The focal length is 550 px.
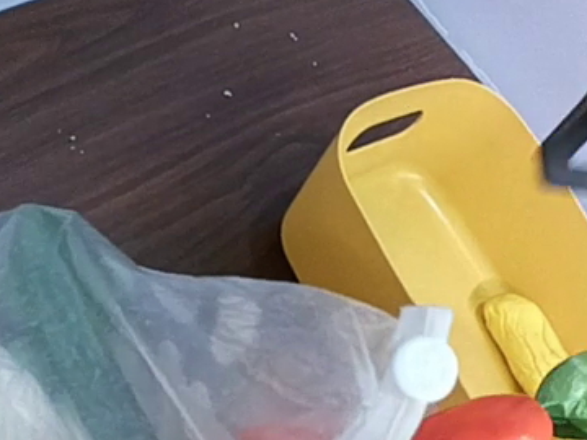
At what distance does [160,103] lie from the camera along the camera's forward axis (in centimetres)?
41.3

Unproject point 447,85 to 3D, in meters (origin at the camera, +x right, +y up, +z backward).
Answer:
(0.114, 0.101, -0.390)

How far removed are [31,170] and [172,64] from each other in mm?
152

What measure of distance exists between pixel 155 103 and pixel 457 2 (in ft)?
1.449

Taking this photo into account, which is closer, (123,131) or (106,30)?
(123,131)

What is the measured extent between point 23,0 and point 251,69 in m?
0.210

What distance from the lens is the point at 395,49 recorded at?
0.576 metres

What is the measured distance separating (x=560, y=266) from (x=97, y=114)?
1.276 feet

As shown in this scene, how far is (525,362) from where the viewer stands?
420 millimetres

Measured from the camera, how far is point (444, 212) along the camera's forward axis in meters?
0.486

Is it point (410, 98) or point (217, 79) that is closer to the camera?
point (410, 98)

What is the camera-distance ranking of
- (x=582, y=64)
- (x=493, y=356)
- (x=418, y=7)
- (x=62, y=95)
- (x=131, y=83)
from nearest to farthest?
(x=62, y=95)
(x=131, y=83)
(x=493, y=356)
(x=582, y=64)
(x=418, y=7)

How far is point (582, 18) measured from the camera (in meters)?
0.551

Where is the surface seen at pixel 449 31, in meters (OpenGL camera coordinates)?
(0.205, 0.252, -0.682)

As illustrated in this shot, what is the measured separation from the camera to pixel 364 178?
1.519 feet

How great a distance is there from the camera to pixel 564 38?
0.577 metres

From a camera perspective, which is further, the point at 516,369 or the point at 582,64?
the point at 582,64

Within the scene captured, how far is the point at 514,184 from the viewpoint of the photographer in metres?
0.433

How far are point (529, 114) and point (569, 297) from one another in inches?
12.40

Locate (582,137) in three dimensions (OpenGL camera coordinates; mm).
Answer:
(96, 29, -165)

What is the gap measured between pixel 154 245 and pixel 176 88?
13.8 centimetres

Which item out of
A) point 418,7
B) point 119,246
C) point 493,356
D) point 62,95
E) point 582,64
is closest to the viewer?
point 119,246

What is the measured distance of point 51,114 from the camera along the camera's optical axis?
369mm
